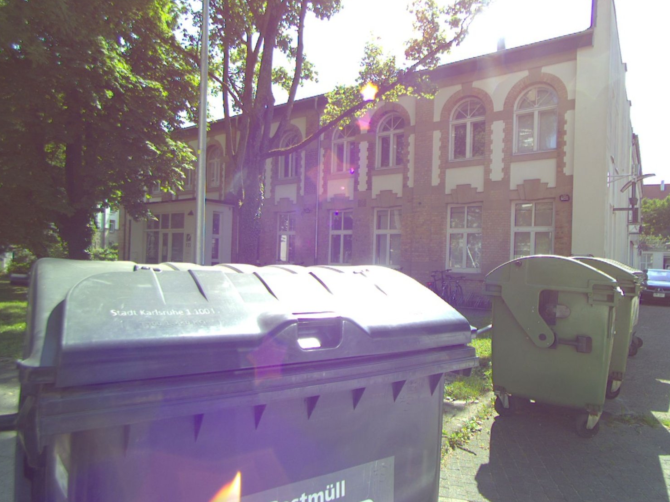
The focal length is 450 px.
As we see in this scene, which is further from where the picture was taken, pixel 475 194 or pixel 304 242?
pixel 304 242

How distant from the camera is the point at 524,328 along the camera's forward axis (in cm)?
387

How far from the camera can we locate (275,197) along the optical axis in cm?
1994

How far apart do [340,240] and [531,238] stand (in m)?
7.11

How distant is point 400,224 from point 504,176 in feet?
12.5

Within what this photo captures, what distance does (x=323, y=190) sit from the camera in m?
18.4

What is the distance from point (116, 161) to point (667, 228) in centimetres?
9290

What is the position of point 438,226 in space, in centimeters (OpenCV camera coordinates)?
(355, -81, 1553)

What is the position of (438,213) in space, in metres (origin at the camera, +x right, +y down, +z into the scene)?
(3.56, -1.24, 15.54)

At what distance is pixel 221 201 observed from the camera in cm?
2068

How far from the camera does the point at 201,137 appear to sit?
5097 mm

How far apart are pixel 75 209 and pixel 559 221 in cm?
1580

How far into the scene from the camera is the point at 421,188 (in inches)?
623

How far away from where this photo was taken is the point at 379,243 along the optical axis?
17647 mm

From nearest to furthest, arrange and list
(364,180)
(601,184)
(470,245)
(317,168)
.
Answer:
1. (601,184)
2. (470,245)
3. (364,180)
4. (317,168)

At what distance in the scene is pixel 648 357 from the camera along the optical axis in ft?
22.6

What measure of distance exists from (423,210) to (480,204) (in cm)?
194

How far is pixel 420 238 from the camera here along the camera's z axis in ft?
51.8

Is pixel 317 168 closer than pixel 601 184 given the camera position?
No

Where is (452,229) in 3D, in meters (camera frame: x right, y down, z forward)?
(4.03, -0.70, 15.51)

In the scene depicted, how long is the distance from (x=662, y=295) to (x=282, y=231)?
15.4m

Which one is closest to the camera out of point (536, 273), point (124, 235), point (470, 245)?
point (536, 273)

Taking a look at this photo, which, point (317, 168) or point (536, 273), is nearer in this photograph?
point (536, 273)
